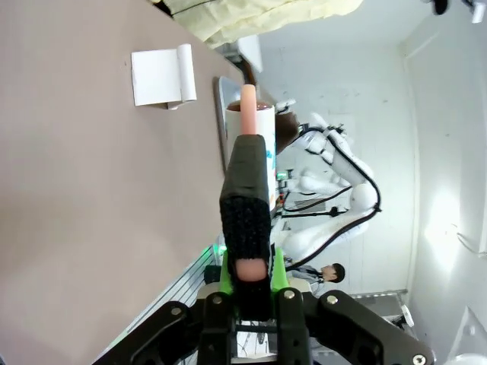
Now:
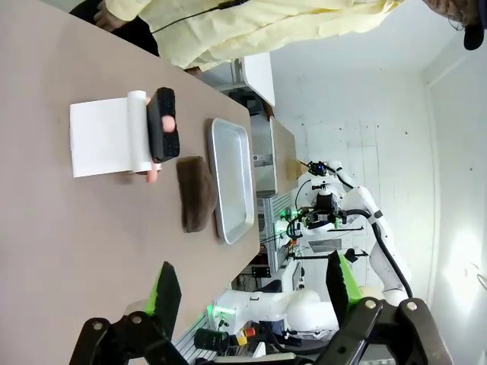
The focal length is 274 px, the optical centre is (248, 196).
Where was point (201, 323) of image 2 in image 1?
[208, 261]
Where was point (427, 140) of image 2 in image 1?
[406, 109]
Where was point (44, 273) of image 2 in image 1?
[115, 173]
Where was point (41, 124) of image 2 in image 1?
[114, 63]
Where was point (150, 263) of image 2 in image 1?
[181, 183]
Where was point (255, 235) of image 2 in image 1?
hidden
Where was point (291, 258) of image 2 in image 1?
[279, 217]
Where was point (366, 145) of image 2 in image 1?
[347, 113]
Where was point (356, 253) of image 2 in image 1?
[339, 211]
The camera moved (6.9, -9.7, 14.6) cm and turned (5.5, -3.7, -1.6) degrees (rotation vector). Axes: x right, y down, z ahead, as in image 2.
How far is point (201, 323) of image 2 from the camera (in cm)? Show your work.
Same point in image 1: (208, 261)
Lens distortion: too large to triangulate
Estimated depth ≈ 89.7 cm
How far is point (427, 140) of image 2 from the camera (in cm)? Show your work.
Same point in image 1: (406, 109)
Lens distortion: too large to triangulate
Estimated depth ≈ 323.9 cm
